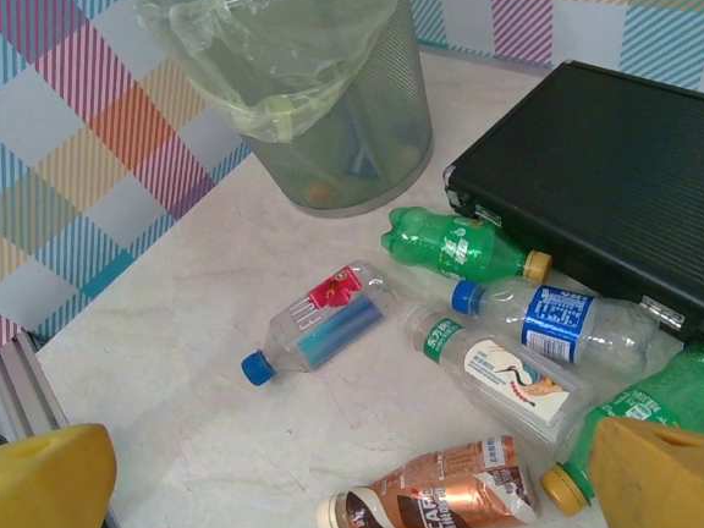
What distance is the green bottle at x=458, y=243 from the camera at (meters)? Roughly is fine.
0.44 m
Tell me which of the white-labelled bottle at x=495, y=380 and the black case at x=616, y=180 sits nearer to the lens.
the white-labelled bottle
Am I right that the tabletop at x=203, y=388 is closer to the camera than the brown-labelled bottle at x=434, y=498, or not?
no
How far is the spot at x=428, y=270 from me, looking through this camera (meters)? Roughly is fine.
0.51 m
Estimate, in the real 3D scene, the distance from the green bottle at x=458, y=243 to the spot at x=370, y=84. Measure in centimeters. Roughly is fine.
17 cm
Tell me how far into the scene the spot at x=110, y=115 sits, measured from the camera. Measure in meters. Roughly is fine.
0.63 m
